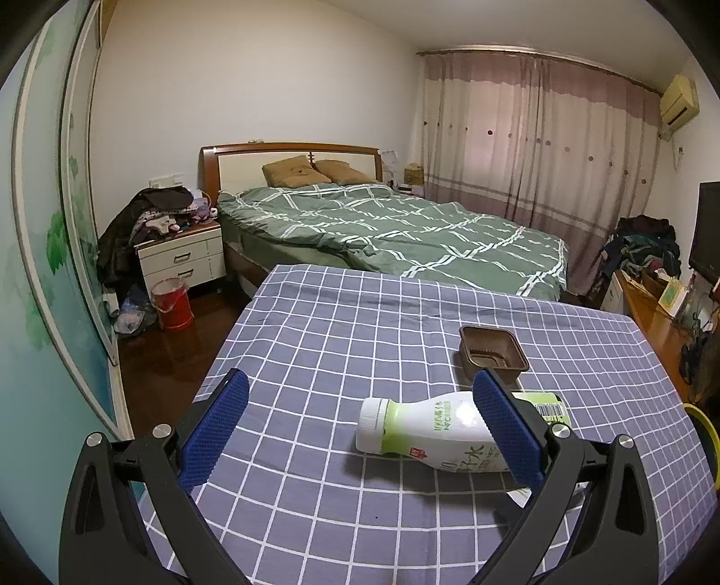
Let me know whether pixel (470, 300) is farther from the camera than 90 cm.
No

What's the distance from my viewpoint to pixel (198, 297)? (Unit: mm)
Maybe 1763 mm.

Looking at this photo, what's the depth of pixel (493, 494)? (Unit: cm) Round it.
14 cm from the camera.

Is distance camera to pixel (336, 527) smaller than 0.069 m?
No

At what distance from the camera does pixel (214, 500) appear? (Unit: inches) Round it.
I'd estimate 5 in.

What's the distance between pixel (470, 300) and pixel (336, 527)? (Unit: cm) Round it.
Around 32 cm.

